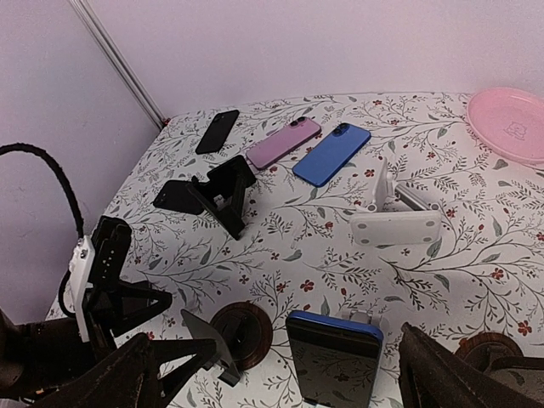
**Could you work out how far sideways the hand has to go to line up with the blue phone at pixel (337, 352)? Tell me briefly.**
Should be 4.5cm to the right.

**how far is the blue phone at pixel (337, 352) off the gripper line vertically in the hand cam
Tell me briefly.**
Around 9.0cm down, I think.

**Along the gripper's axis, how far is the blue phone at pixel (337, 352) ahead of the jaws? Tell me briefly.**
Approx. 6.0cm.

